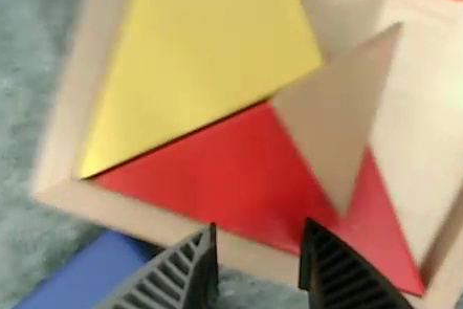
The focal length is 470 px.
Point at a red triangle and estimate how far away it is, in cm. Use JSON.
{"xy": [243, 176], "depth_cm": 11.6}
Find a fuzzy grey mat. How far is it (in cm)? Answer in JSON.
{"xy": [1, 49], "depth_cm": 11.3}
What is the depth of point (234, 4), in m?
0.10
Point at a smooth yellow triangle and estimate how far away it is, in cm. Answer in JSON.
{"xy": [212, 40], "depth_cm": 10.6}
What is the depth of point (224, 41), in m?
0.11
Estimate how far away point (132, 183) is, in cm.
11.7
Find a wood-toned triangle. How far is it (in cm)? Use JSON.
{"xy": [342, 112], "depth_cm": 10.9}
